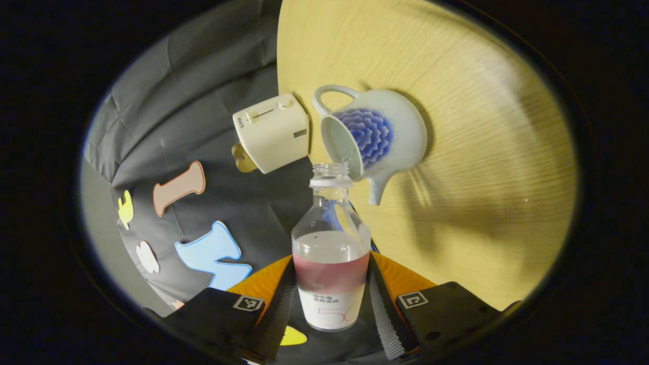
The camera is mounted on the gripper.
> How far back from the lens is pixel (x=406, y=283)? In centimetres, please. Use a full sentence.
Pixel (x=406, y=283) is at a depth of 7.9 cm.
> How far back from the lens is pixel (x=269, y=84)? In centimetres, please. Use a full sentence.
Pixel (x=269, y=84) is at a depth of 46.5 cm.
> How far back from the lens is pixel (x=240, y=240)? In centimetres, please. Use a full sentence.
Pixel (x=240, y=240) is at a depth of 47.9 cm.
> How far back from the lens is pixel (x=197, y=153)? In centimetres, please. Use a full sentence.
Pixel (x=197, y=153) is at a depth of 49.8 cm.
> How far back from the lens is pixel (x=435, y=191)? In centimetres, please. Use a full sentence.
Pixel (x=435, y=191) is at a depth of 14.1 cm.
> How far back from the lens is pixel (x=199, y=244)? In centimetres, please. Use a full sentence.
Pixel (x=199, y=244) is at a depth of 43.7 cm.
